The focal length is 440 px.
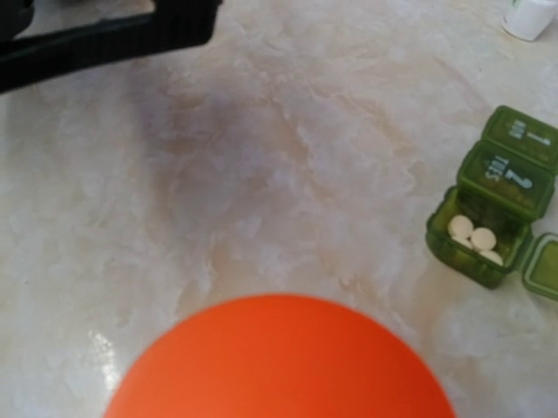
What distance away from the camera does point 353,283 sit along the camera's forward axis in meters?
0.186

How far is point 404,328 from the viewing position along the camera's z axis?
17.2cm

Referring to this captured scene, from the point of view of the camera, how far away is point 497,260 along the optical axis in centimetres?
17.7

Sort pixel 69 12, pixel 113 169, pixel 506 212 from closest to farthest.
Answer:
pixel 506 212 → pixel 113 169 → pixel 69 12

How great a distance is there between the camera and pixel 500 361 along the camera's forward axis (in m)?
0.160

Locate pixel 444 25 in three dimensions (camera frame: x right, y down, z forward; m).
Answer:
(0.119, -0.129, 0.288)

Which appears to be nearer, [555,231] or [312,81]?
[555,231]

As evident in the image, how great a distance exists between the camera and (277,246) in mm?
199

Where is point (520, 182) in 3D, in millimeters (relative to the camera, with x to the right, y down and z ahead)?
(106, -12, 178)

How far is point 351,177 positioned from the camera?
0.218 meters

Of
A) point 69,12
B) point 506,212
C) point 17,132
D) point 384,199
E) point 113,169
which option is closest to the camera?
point 506,212

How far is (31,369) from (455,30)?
32.2 centimetres

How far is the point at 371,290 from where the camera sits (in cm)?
18.3

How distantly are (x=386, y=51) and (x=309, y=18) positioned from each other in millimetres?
65

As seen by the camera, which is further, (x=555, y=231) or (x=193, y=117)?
(x=193, y=117)

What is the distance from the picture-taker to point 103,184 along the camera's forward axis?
22.9cm

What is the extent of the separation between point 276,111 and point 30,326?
0.558 feet

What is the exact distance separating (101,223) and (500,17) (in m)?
0.304

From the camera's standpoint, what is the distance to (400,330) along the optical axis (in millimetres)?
172

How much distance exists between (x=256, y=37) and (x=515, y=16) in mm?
178

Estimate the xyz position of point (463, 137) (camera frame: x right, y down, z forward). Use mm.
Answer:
(102, -39, 228)

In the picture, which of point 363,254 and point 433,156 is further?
point 433,156

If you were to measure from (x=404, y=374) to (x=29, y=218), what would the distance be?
22.1 centimetres
